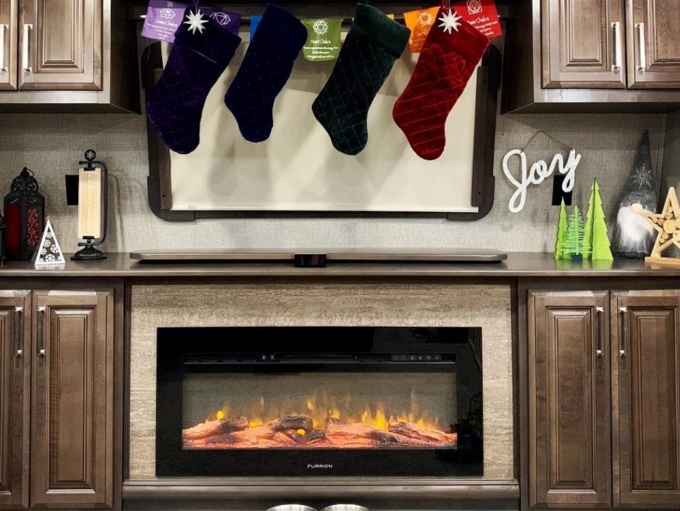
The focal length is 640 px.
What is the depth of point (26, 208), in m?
2.633
